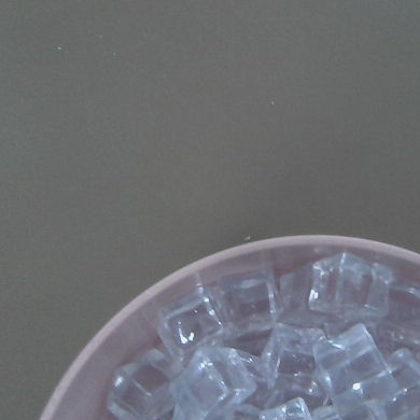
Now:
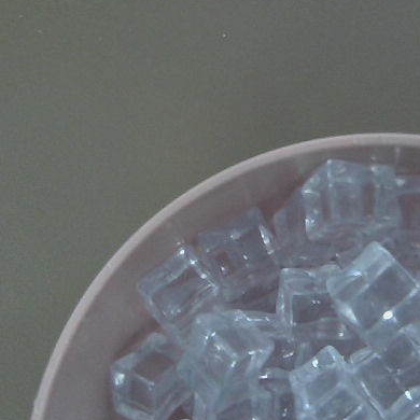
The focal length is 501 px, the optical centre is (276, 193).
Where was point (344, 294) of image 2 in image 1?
[326, 362]
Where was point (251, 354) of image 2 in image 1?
[236, 391]
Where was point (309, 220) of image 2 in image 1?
[314, 292]
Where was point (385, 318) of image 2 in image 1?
[353, 388]
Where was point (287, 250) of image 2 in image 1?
[287, 312]
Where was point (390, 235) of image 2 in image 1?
[374, 321]
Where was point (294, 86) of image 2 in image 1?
[320, 161]
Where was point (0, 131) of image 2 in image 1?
[54, 130]
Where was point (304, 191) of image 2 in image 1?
[315, 266]
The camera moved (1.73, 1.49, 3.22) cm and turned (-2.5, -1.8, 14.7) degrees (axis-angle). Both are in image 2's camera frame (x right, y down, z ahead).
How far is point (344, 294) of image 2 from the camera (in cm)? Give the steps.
Match in image 1: (326, 362)
Lens distortion: small
With the camera's turn undone = (326, 362) rotated by (2.5, 1.8, -14.7) degrees = (379, 319)
Disparity in x = 379 - 344 = 35 px
Pixels from centre = 379 - 276 = 103 px
Depth = (focal length * move right - pixels from centre * move ahead) / disparity = (501 * 1.73 - 103 * 3.22) / 35 = (866.73 - 331.66) / 35 = 535.07 / 35 = 15.3 cm
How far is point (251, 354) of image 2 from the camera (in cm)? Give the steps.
Match in image 1: (236, 391)
Lens distortion: small
With the camera's turn undone = (236, 391) rotated by (2.5, 1.8, -14.7) degrees = (300, 368)
Disparity in x = 300 - 251 = 49 px
Pixels from centre = 300 - 276 = 24 px
Depth = (focal length * move right - pixels from centre * move ahead) / disparity = (501 * 1.73 - 24 * 3.22) / 49 = (866.73 - 77.28) / 49 = 789.45 / 49 = 16.1 cm
